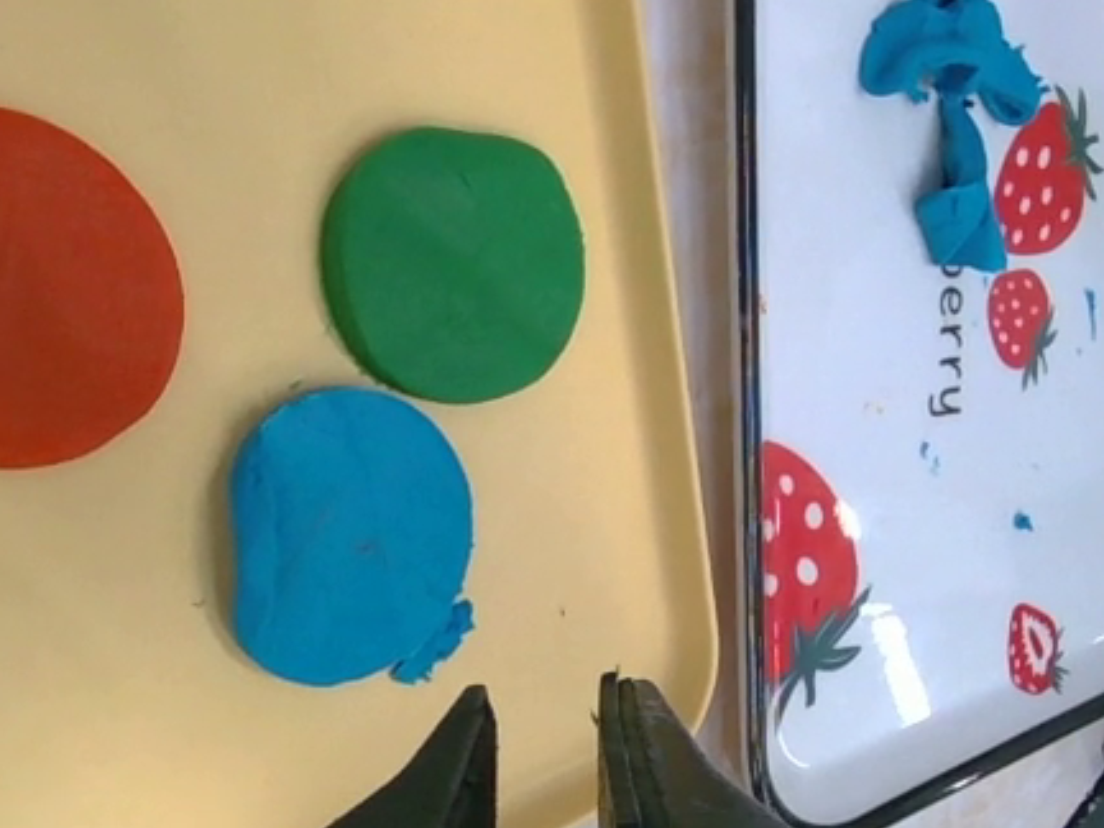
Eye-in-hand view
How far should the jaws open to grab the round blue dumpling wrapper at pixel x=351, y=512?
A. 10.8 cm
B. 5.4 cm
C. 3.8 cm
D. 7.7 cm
B.
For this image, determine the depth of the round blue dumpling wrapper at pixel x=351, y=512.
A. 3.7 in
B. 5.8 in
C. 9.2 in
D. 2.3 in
C.
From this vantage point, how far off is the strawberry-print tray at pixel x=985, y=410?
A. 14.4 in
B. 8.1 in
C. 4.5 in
A.
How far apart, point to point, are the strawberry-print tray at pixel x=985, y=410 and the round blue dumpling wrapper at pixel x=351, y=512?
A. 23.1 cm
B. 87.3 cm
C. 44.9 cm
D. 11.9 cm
A.
